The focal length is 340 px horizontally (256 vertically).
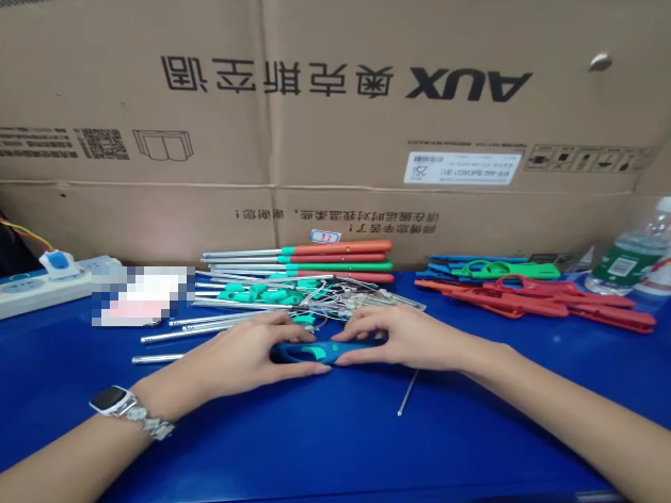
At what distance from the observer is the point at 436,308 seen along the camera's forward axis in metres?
0.485

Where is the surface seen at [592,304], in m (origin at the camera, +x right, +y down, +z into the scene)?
(0.345, 0.095, 0.453)

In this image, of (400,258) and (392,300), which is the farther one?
(400,258)

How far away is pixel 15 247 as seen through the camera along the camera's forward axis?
1.620 ft

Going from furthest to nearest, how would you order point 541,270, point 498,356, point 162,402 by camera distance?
point 541,270 > point 498,356 > point 162,402

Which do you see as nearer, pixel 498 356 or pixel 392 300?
pixel 498 356

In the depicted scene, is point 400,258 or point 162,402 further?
point 400,258

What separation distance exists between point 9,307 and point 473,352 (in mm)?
518

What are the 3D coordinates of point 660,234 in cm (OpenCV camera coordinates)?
(43.8, -2.8, 47.5)

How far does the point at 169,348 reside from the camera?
0.360 meters

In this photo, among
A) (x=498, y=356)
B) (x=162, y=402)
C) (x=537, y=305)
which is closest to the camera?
(x=162, y=402)

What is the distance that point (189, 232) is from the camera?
49.9cm

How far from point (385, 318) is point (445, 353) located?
0.219 feet

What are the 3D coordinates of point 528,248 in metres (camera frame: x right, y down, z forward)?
(0.314, -0.004, 0.565)

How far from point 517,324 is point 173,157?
51.6 centimetres

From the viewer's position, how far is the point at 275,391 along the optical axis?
288mm

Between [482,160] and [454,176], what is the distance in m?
0.039

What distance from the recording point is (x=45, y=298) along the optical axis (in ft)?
1.362

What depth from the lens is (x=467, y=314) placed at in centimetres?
46.8

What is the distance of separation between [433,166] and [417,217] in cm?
9.0

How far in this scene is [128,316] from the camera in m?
0.406

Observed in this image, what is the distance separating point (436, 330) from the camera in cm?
29.2

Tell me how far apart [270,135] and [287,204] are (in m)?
0.106
